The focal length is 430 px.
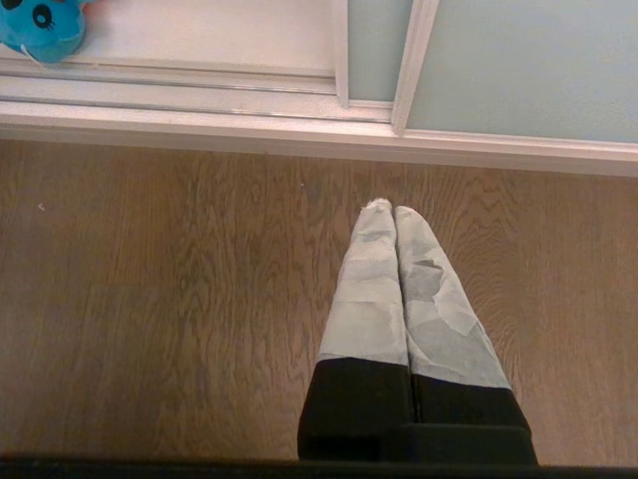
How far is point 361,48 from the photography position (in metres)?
0.499

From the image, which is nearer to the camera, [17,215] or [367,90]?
[367,90]

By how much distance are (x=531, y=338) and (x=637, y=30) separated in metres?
0.440

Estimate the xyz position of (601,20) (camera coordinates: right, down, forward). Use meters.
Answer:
(0.261, -0.203, 0.369)

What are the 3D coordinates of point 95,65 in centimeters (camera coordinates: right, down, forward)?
(-34.3, -26.8, 67.4)

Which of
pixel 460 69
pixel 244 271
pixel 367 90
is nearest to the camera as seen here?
pixel 460 69

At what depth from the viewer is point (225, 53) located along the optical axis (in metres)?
0.659

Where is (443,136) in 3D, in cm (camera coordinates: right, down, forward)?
(18.4, -15.2, 61.3)

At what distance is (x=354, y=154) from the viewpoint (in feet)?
2.258

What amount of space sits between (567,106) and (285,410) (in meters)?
0.568

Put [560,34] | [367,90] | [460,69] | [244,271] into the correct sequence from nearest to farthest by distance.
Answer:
[560,34] → [460,69] → [367,90] → [244,271]

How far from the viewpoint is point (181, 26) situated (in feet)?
2.206

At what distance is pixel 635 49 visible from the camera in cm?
40.2

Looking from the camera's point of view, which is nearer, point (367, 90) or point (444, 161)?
point (367, 90)

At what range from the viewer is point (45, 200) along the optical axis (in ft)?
2.323

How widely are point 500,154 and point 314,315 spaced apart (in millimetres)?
387

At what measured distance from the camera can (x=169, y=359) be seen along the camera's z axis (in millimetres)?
649

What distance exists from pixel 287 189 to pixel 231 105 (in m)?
0.153

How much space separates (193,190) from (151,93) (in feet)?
0.515

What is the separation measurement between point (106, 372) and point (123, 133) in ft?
1.205

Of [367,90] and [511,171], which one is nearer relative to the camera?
[367,90]

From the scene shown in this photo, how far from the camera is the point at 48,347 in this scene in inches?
25.96

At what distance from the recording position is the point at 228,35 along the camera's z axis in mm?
666
